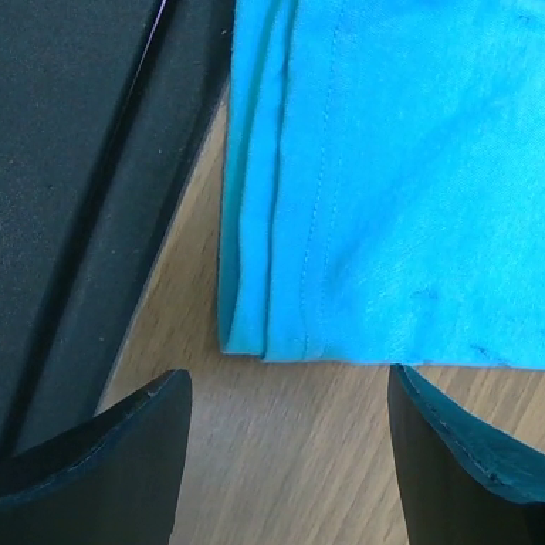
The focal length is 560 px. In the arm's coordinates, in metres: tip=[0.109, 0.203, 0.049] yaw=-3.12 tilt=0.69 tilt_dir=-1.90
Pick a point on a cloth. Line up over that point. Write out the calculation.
Cloth: pixel (493, 162)
Going straight down, the gripper lands at: (274, 359)
Gap right in the picture ≈ 0.071 m
Gap up in the picture ≈ 0.055 m
Picture right, in the arm's axes = (cos(yaw), sin(yaw)) = (cos(-3.12), sin(-3.12)) = (-1.000, -0.022)
Picture up, in the arm's axes = (-sin(yaw), cos(yaw)) = (0.022, -1.000)
Move = gap right × picture right + gap up × picture up = 0.071 × (-1.000, -0.022) + 0.055 × (0.022, -1.000) = (-0.070, -0.057) m
New position = tip + move = (0.109, 0.203) + (-0.070, -0.057) = (0.039, 0.146) m
Distance to move = √((-0.070)² + (-0.057)²) = 0.090 m
Lined up already (within 0.02 m)? 0.090 ≥ 0.02, so no
